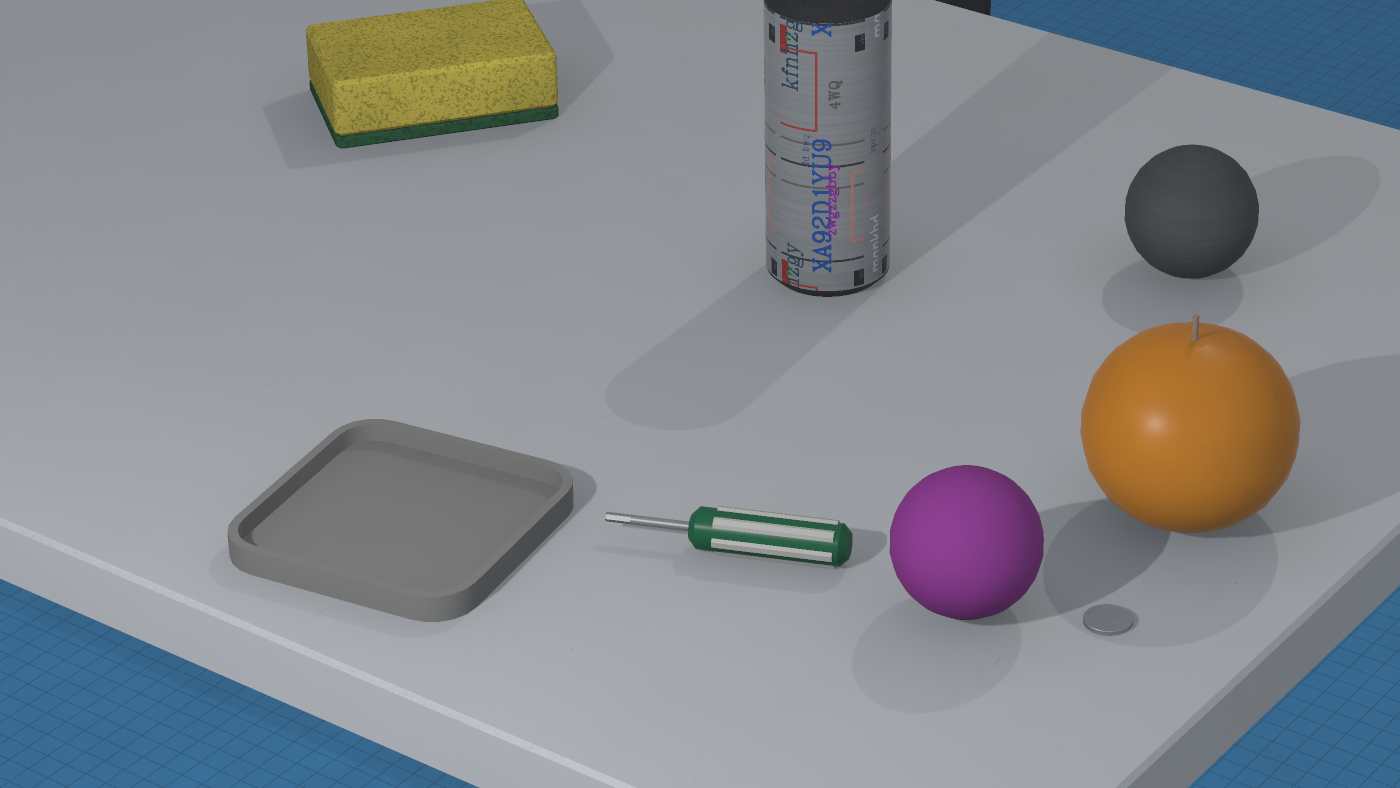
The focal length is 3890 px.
### The screwdriver at pixel (758, 534) is less than 2 meters from camera, true? Reply YES or NO.
YES

### What's the camera's distance to the ball at pixel (1191, 211) (m)?
1.62 meters

### What is the distance between the camera and the tray at pixel (401, 519) (m)?
1.50 meters

### Check if pixel (229, 614) is closer to camera than pixel (486, 212). Reply YES or NO.
YES

